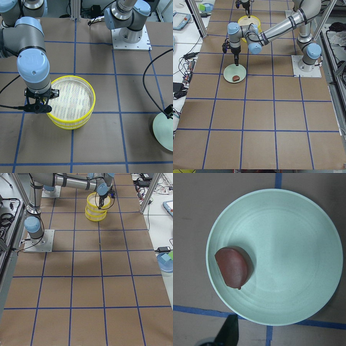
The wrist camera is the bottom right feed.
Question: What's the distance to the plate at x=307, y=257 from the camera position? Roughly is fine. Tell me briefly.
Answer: Looking through the camera, the plate at x=307, y=257 is about 11 in away.

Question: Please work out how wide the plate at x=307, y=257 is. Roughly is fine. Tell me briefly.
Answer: The physical width of the plate at x=307, y=257 comes out to 8 in.

